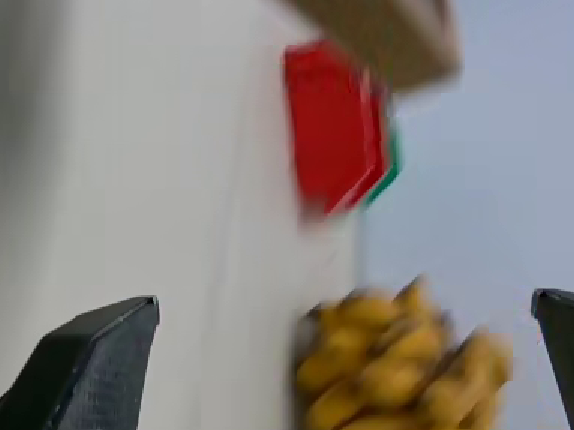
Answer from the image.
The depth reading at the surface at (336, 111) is 46 centimetres.
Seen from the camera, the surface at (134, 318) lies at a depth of 9 centimetres.
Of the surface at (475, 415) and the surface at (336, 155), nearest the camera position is the surface at (475, 415).
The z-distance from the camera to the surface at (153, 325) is 10 centimetres.
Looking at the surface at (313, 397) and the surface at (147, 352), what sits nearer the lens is the surface at (147, 352).
